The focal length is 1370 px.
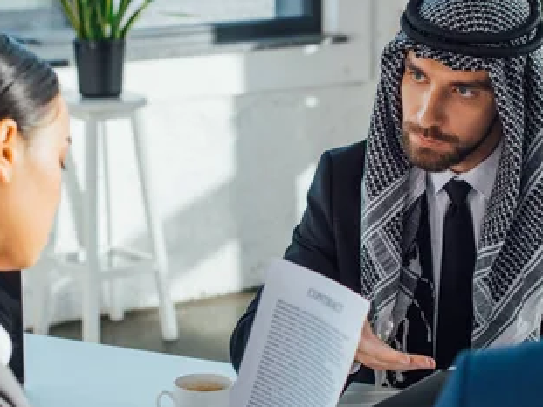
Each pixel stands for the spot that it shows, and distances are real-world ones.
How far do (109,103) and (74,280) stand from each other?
2.62ft

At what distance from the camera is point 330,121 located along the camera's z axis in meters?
5.20

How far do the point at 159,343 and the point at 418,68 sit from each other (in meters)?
2.45

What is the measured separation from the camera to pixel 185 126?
192 inches

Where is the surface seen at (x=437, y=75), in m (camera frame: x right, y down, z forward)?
(0.28, -0.21, 2.30)

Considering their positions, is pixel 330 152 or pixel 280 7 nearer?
pixel 330 152

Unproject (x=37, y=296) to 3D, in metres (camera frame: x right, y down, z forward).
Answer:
(-0.75, 0.30, 4.40)

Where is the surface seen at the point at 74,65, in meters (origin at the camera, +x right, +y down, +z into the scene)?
(-0.66, -0.46, 4.61)

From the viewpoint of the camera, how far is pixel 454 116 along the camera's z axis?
7.45 ft

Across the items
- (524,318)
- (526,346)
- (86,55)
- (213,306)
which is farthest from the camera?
(213,306)

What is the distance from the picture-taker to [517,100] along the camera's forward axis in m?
2.28

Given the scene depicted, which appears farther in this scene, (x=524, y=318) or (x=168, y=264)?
(x=168, y=264)

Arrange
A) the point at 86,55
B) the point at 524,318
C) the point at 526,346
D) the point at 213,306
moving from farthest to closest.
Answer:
the point at 213,306
the point at 86,55
the point at 524,318
the point at 526,346

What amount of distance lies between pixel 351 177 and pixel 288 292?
0.87 m

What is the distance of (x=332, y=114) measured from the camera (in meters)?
5.20

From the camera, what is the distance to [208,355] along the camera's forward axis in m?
4.43

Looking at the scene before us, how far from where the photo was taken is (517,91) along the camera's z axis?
228 cm

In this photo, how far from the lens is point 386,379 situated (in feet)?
7.51

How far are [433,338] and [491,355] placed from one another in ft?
4.33

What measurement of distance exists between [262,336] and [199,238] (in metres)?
3.42

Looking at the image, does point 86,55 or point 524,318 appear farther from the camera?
point 86,55

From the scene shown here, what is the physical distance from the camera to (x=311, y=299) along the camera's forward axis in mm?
1562

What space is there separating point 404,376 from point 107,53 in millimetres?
2205
